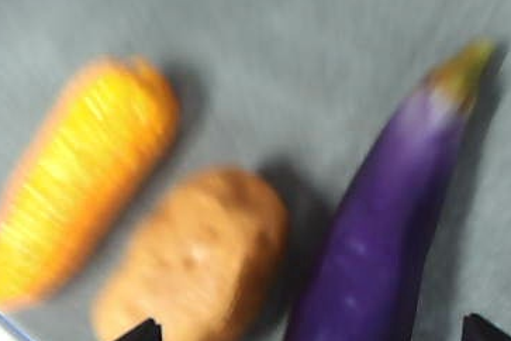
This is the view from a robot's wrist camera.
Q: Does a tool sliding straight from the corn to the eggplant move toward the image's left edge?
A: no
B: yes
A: A
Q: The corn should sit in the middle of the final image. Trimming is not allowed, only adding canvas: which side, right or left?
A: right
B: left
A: B
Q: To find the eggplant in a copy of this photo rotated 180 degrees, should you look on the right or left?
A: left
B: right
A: A
